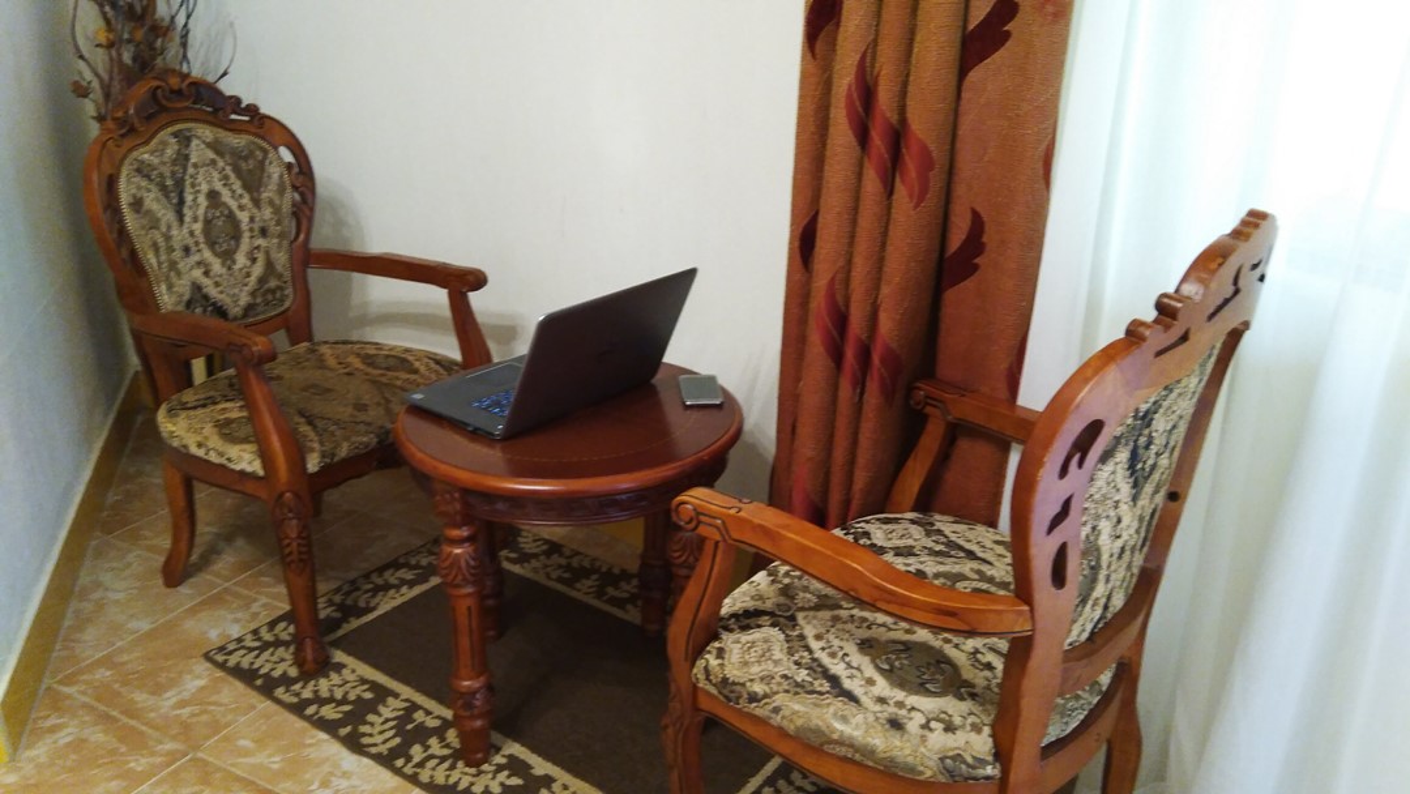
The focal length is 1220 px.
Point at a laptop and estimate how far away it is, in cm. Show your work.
Location: (567, 362)
Edges: (438, 415), (693, 280)
Span in pixels = sqrt((693 - 438)^2 + (415 - 280)^2) = 289 px
Physical span ≈ 44.5 cm
Distance = focal length * physical span / span in pixels = 1220 * 44.5 / 289 = 187.9 cm
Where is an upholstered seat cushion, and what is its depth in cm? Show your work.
Location: (877, 657)
Edges: (710, 643), (1109, 677)
Span in pixels = sqrt((1109 - 710)^2 + (677 - 643)^2) = 400 px
Physical span ≈ 51.1 cm
Distance = focal length * physical span / span in pixels = 1220 * 51.1 / 400 = 155.9 cm
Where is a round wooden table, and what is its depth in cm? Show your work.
Location: (558, 494)
Edges: (447, 596), (726, 392)
Span in pixels = sqrt((726 - 447)^2 + (596 - 392)^2) = 346 px
Physical span ≈ 51.8 cm
Distance = focal length * physical span / span in pixels = 1220 * 51.8 / 346 = 182.6 cm
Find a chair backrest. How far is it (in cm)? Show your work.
Location: (1124, 464)
Edges: (1035, 722), (1251, 210)
Span in pixels = sqrt((1251 - 1035)^2 + (722 - 210)^2) = 556 px
Physical span ≈ 62.4 cm
Distance = focal length * physical span / span in pixels = 1220 * 62.4 / 556 = 136.9 cm
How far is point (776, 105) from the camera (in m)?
2.150
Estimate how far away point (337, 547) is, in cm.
265.6
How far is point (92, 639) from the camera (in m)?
2.304
